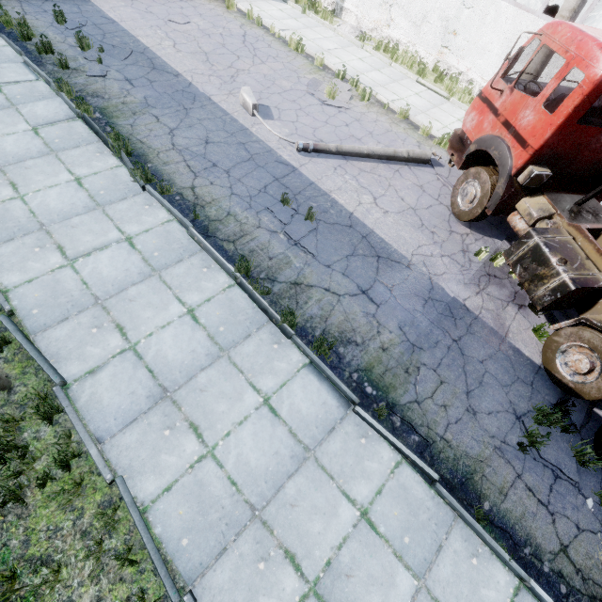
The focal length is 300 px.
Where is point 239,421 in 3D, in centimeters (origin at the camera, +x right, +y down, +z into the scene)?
(-90, 176, 438)

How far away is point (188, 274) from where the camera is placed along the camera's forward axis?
5.54 m

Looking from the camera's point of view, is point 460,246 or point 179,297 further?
point 460,246

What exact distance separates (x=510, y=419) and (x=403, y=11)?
1648cm

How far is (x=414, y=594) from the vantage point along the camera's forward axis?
3.72 meters

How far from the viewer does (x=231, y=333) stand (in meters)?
5.08

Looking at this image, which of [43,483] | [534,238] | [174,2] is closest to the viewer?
[43,483]

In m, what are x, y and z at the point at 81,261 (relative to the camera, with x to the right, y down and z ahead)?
(-3.84, -0.68, 5.26)

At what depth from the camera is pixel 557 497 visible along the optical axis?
4.65 m

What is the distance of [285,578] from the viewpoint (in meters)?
3.58

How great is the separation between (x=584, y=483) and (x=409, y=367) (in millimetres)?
3202

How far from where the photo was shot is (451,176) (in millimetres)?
8977

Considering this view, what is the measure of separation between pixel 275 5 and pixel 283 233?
14.6 m

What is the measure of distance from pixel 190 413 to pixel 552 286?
6.46 metres

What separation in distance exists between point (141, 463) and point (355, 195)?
702 centimetres

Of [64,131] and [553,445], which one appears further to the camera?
[64,131]

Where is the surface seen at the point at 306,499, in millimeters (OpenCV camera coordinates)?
(69, 2662, 4027)

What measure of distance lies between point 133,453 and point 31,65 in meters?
10.2

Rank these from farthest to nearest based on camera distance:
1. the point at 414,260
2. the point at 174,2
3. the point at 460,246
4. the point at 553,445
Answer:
the point at 174,2 → the point at 460,246 → the point at 414,260 → the point at 553,445

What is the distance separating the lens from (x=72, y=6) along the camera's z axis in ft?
33.8

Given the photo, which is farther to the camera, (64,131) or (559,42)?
(64,131)

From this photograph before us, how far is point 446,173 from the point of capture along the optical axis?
9000 millimetres

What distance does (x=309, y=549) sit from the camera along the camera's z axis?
12.3ft
